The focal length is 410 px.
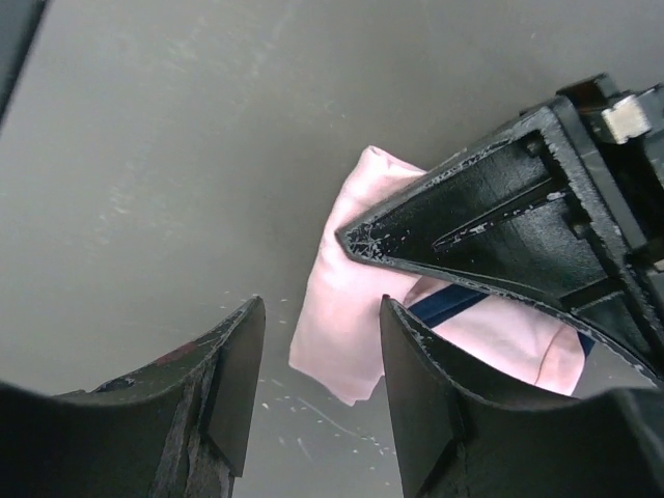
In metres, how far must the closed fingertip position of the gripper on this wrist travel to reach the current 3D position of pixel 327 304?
0.01

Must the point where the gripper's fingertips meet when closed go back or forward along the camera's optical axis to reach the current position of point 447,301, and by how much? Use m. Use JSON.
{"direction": "forward", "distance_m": 0.026}

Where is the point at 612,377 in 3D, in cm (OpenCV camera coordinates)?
(16.2, 7.2, 23.2)

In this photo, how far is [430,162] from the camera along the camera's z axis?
177 mm

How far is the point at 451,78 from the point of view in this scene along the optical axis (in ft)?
0.55

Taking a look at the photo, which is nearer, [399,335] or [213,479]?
[213,479]

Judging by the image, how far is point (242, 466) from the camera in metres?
0.11

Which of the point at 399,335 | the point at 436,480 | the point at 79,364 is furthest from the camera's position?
the point at 79,364

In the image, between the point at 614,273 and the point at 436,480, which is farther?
the point at 614,273

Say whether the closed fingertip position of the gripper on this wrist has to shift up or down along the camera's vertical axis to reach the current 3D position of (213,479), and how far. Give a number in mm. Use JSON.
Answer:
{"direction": "down", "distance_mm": 26}

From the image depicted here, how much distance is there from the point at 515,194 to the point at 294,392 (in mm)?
134

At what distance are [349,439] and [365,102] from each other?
16.5cm

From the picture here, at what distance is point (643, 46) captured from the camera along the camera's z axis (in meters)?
0.18

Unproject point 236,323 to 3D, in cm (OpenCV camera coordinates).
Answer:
(-2.7, 2.0, 11.3)

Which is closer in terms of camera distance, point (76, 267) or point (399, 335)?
point (399, 335)

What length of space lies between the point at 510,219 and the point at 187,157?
0.396ft

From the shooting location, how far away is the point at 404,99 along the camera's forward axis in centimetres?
16.7

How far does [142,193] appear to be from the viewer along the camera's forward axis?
0.16 meters

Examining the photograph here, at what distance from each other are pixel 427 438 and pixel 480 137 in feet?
0.46

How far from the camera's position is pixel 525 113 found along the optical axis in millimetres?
121

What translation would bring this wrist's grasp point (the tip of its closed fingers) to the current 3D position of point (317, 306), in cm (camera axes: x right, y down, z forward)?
(-0.2, 0.2, 1.7)

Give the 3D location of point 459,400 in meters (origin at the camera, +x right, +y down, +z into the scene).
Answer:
(0.020, 0.024, 0.064)

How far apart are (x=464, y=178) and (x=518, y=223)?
0.073 feet

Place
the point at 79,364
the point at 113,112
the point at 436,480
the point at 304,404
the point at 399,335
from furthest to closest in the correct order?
the point at 304,404
the point at 79,364
the point at 113,112
the point at 399,335
the point at 436,480

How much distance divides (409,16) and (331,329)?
0.13 meters

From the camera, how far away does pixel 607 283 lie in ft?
0.41

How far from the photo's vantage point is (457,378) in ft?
0.26
